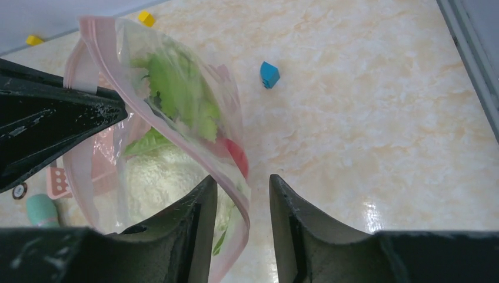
**Question:** I'm wondering whether the blue block is less wide than 3 inches.
Options: Yes | No
**Answer:** Yes

**Question:** Depth to the blue block, please.
Options: 17.9 inches | 10.7 inches
**Answer:** 17.9 inches

